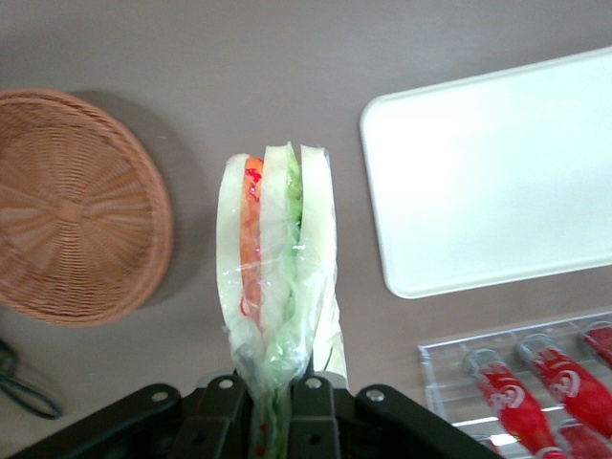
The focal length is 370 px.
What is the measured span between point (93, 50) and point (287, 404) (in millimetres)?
496

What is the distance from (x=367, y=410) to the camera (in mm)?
104

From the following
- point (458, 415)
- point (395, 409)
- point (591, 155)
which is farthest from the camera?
point (458, 415)

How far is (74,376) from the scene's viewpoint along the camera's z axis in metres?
0.572

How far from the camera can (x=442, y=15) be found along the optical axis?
421mm

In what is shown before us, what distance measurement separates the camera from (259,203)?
0.155 meters

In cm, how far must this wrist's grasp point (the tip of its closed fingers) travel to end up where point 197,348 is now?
43.2

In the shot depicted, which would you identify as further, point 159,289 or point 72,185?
point 159,289

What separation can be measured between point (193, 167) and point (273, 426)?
1.351 ft

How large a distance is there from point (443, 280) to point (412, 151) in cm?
17.9

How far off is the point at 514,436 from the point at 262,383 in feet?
1.437

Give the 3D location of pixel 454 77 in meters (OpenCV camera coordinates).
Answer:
(0.173, -0.186, 0.438)

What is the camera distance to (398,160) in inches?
18.17

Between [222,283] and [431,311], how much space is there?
0.437 m

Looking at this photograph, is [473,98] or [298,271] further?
[473,98]

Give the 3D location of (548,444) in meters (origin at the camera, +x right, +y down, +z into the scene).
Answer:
(0.260, 0.227, 0.400)

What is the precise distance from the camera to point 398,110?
44.7 centimetres

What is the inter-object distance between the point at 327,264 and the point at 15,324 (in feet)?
2.010

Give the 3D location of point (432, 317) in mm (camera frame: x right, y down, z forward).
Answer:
(175, 118, 523)

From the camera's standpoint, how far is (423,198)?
1.554 feet

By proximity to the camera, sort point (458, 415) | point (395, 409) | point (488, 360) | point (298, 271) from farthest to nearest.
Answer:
point (458, 415) → point (488, 360) → point (298, 271) → point (395, 409)

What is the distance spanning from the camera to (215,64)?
0.444 meters

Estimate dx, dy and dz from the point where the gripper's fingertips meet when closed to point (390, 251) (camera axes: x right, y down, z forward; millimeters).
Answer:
(121, -30, 329)

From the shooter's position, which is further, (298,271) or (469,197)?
(469,197)

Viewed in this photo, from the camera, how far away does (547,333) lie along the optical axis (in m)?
0.519

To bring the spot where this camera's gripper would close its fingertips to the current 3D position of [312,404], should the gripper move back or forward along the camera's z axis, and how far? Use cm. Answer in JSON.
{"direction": "back", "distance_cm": 5.9}

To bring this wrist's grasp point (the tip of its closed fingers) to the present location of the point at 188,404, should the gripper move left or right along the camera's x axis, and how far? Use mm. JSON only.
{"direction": "left", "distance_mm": 24}
